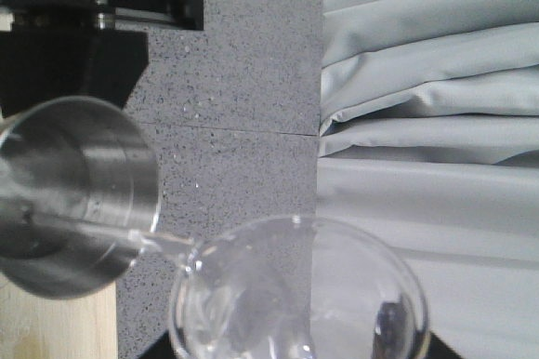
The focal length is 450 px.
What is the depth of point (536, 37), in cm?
43.9
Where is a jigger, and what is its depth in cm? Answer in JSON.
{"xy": [77, 162], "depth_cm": 11.8}
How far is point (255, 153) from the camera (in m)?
0.459
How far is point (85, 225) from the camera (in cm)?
12.1
